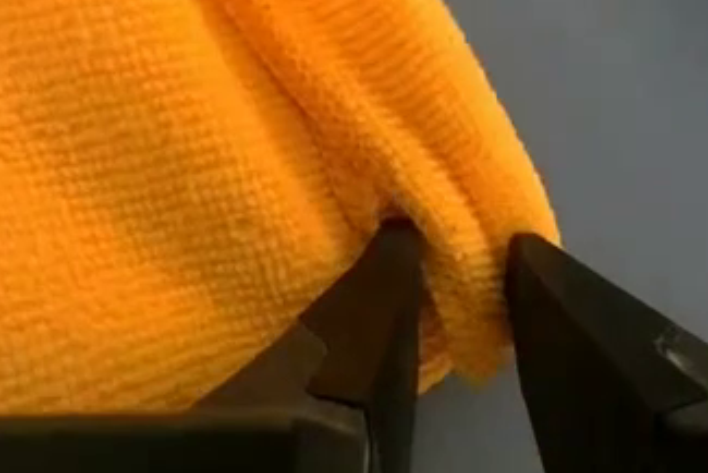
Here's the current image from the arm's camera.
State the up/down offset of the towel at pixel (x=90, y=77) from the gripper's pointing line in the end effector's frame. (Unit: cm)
3.0 up
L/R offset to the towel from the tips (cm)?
5.5 to the left
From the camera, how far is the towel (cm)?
10.3
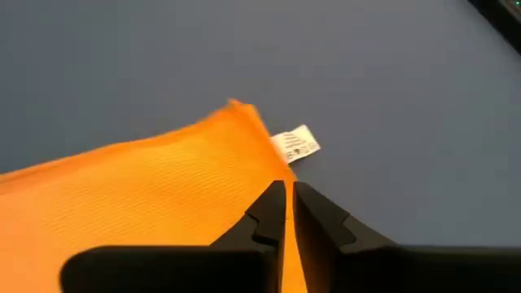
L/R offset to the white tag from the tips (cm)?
1.4 to the right
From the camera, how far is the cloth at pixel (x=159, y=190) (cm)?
15.7
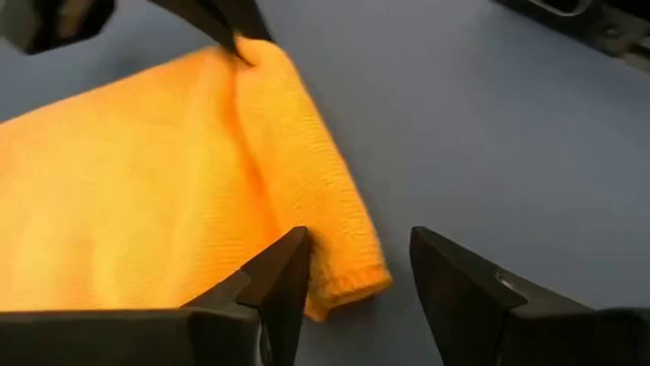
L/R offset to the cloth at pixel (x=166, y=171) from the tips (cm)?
8.7 to the left
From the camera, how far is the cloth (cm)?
15.4
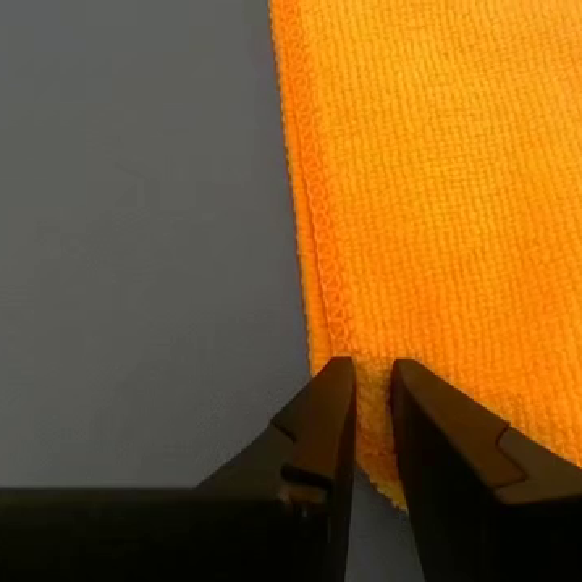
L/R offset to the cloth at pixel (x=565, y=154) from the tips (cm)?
4.5 to the right
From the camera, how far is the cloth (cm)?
11.8
